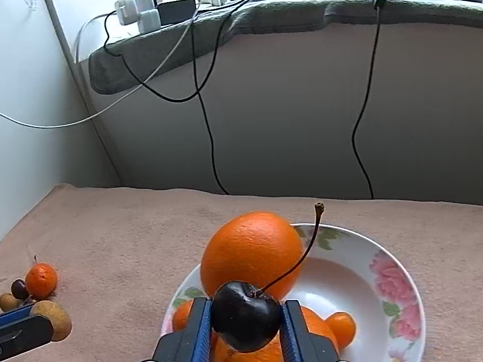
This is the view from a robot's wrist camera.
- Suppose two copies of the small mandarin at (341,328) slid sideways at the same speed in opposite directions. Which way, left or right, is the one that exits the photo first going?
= right
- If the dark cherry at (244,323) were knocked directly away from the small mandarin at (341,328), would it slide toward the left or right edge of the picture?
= left
